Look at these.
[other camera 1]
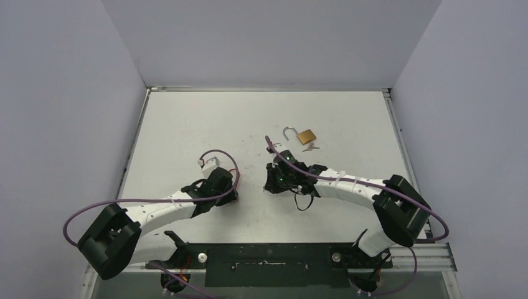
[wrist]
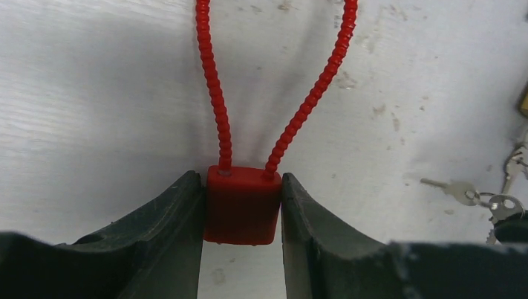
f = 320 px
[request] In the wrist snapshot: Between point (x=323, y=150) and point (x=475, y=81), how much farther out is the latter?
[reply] around 30 mm
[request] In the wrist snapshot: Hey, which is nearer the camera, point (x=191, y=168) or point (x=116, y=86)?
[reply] point (x=116, y=86)
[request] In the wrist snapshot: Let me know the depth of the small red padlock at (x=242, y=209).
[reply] around 139 mm
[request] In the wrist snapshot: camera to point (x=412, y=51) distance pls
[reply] around 179 mm
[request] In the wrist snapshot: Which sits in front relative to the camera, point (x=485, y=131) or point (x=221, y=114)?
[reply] point (x=221, y=114)
